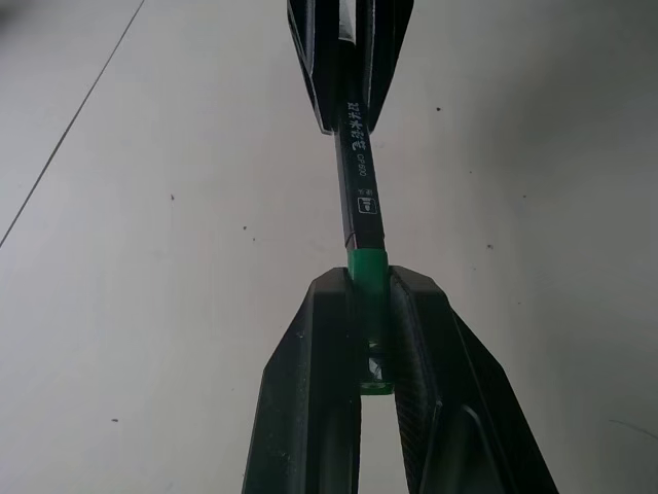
- How much distance separates the camera from the spot at pixel (278, 355) in metres?
= 0.07
- Which is nearest the camera out of the spot at pixel (355, 221) and the spot at pixel (49, 337)?
= spot at pixel (355, 221)
- Say how far the spot at pixel (278, 355) is from the spot at pixel (355, 221). [metres]
= 0.04
- I need the actual distance from the spot at pixel (49, 337) to the green cap located at (367, 270), not the on-screen one. [metres]
= 0.14
- From the camera, how far is the green cap located at (367, 270) in metres?
= 0.09
